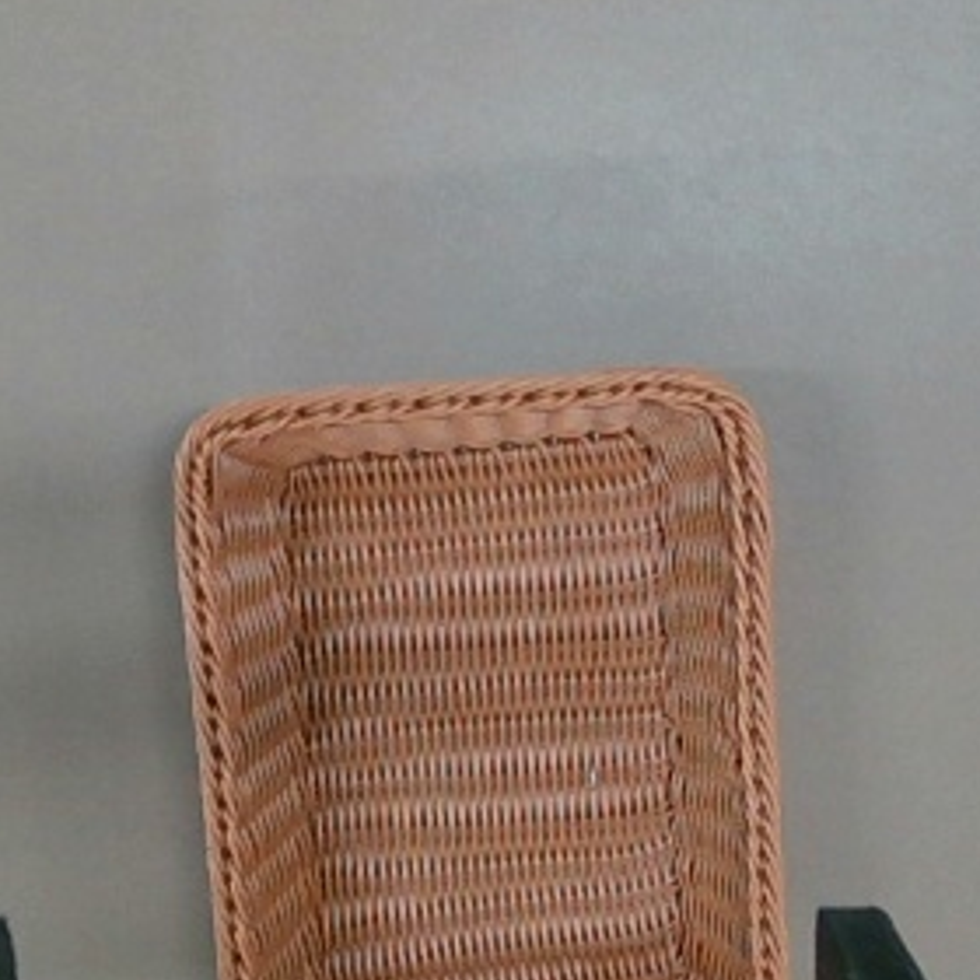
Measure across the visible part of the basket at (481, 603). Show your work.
Real span ≈ 23.8 cm
Edges: (203, 785), (773, 750)
Span in the image = sqrt((773 - 203)^2 + (785 - 750)^2) = 571 px
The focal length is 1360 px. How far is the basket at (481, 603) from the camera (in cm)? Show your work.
Depth = focal length * real span / span in the image = 1360 * 23.8 / 571 = 56.7 cm
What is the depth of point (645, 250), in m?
0.613
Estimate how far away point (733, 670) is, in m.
0.576
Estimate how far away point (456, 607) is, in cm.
62.3
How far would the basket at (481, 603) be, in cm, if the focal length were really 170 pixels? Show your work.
Depth = focal length * real span / span in the image = 170 * 23.8 / 571 = 7.1 cm
